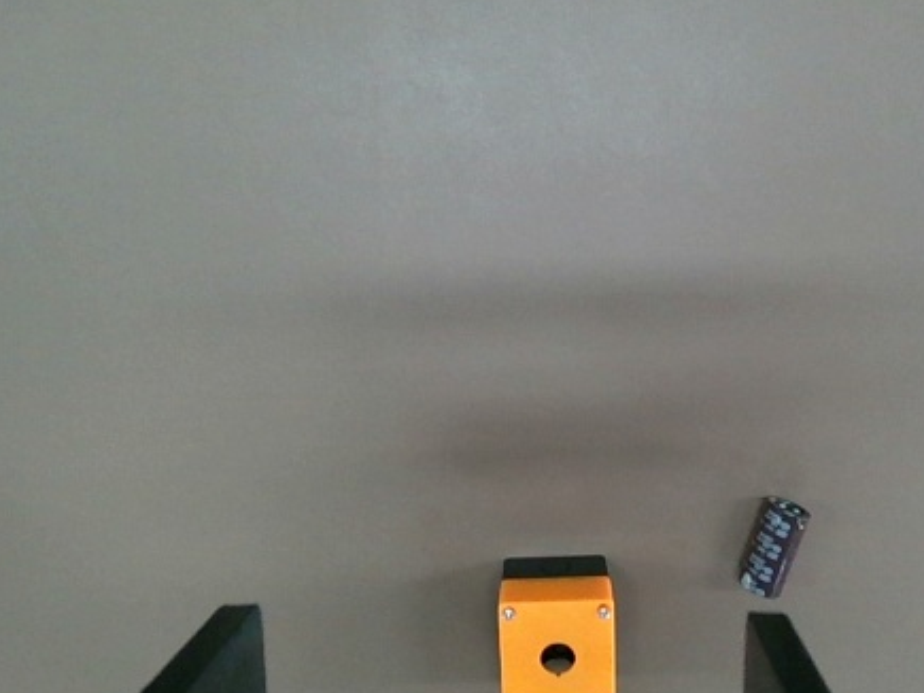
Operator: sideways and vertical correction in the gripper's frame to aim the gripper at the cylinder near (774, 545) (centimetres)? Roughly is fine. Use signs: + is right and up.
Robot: +15, -12
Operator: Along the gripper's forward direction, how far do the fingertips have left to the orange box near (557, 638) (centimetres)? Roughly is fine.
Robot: 33
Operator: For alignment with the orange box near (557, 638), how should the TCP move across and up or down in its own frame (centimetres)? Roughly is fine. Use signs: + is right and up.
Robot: +1, -17
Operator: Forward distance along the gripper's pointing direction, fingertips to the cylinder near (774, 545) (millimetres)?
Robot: 365
